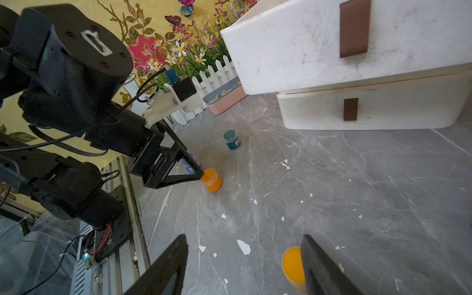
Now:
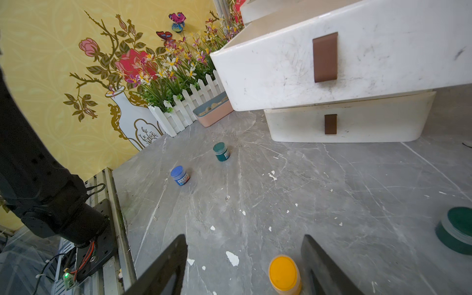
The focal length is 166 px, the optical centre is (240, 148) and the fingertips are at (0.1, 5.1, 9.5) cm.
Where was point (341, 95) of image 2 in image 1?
[370, 72]
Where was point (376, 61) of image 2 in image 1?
[417, 28]
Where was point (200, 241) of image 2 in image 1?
[211, 229]
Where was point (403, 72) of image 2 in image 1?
[452, 39]
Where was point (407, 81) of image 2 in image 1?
[456, 50]
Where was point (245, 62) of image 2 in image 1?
[260, 38]
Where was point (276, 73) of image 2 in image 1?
[294, 48]
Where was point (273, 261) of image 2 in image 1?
[287, 252]
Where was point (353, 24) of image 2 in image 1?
out of view
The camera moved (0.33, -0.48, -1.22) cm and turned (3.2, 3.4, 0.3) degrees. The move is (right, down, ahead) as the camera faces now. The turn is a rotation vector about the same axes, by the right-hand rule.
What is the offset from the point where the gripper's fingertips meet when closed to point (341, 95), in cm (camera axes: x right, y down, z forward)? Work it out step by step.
In image 1: (370, 72)
Lens distortion: small
With the camera's turn undone = (370, 72) rotated by (-3.2, -3.4, -0.3) degrees = (352, 85)
Parallax in x = 352 - 341 = 11 px
Pixels from centre = 352 - 240 = 112 px
Depth = (focal length * move right - pixels from centre * move ahead) / parallax = (166 * 0.33 - 112 * (-1.22)) / 11 = (54.78 - (-136.64)) / 11 = 191.42 / 11 = 17.4 cm
Right of the camera ≈ 10.5 cm
Down from the camera ≈ -5.2 cm
Offset = (right, down, depth) - fingertips = (10.5, -5.2, 17.4) - (0.1, 5.1, 9.5) = (10.4, -10.3, 7.9) cm
Would closing now pinch that exact spot? no
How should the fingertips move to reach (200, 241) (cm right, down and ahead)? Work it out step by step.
In image 1: (211, 229)
Lens distortion: small
With the camera's turn undone = (211, 229) rotated by (-3.2, -3.4, -0.3) degrees = (200, 242)
Parallax in y = 242 - 241 = 1 px, too small to triangulate
Estimated depth ≈ 27.1 cm
Right of the camera ≈ -6.5 cm
Down from the camera ≈ 14.3 cm
Offset = (right, down, depth) - fingertips = (-6.5, 14.3, 27.1) - (0.1, 5.1, 9.5) = (-6.6, 9.2, 17.6) cm
Would closing now pinch that exact spot? no
